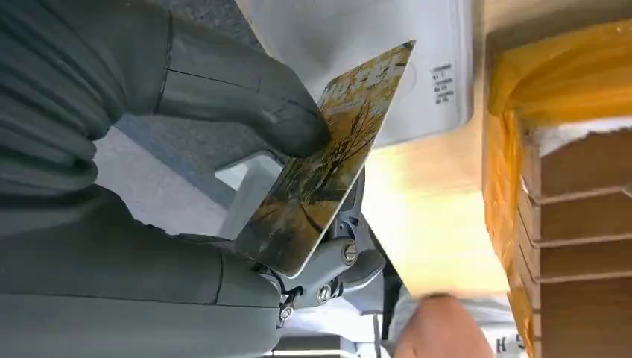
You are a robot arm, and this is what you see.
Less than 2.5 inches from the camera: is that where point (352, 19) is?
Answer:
no
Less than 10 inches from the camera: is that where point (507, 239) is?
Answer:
yes
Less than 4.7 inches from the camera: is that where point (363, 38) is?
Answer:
no
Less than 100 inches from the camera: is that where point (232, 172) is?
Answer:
yes
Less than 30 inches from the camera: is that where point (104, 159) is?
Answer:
no
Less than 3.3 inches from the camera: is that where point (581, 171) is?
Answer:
no
